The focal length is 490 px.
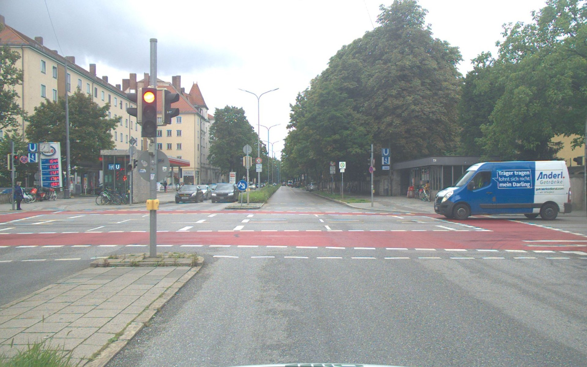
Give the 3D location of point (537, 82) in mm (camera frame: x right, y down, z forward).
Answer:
(12516, -4891, 25888)

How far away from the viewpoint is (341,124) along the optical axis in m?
48.4

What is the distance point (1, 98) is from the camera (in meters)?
41.8

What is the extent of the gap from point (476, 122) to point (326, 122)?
1349 centimetres

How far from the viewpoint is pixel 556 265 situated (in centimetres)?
946

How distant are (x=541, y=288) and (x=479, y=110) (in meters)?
33.8

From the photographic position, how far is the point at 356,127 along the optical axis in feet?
155

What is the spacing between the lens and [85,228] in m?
17.3

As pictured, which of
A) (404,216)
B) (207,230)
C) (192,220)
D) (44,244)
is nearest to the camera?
(44,244)

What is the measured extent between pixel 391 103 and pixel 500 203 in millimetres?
25962

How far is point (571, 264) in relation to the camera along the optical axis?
9564 mm

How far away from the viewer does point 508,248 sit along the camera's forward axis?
11572 millimetres

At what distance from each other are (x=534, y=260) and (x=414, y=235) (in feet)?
15.1

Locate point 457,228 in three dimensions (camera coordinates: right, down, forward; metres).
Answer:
(5.35, 1.55, 16.57)

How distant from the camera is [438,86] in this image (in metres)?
47.9

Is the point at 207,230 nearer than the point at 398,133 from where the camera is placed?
Yes

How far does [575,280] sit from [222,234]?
932 cm

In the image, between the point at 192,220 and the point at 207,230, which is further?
the point at 192,220

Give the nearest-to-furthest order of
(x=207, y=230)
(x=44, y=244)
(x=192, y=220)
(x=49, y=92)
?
1. (x=44, y=244)
2. (x=207, y=230)
3. (x=192, y=220)
4. (x=49, y=92)

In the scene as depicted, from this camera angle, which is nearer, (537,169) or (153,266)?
(153,266)

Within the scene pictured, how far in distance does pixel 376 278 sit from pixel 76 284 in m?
4.60

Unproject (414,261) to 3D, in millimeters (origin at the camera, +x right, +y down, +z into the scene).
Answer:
(2260, 1516, 9642)

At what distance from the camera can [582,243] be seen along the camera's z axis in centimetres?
1264
